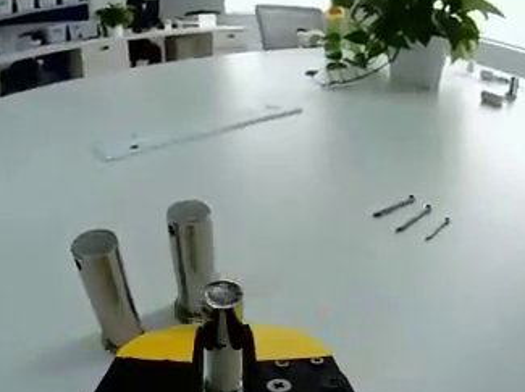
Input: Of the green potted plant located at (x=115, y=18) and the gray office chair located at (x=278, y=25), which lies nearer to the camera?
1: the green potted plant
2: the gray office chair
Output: 2
